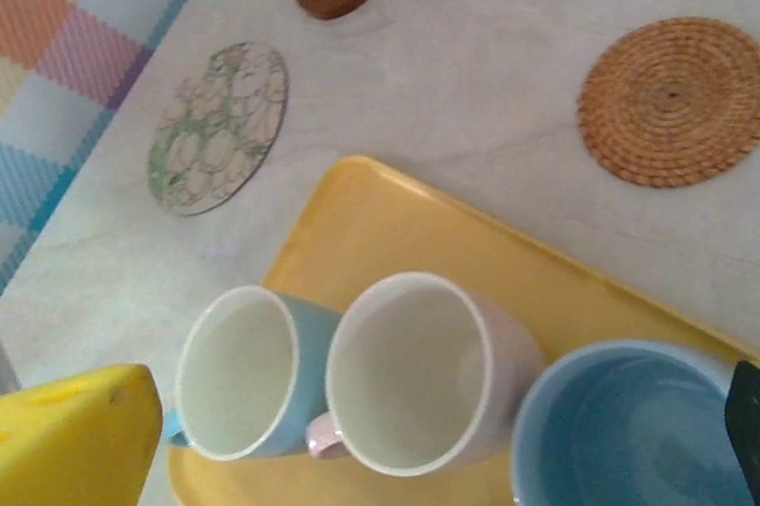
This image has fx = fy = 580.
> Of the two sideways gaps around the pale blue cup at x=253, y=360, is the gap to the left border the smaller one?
yes
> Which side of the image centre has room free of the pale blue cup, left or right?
right
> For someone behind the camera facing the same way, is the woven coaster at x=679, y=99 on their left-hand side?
no
